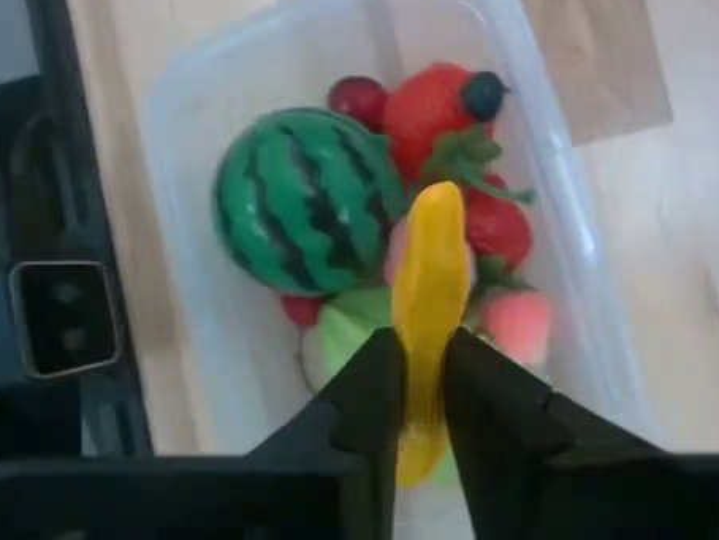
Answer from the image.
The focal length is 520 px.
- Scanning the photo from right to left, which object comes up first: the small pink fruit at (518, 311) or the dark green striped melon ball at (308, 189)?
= the small pink fruit
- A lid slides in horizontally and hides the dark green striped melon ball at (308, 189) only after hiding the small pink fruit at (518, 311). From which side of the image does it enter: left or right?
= right
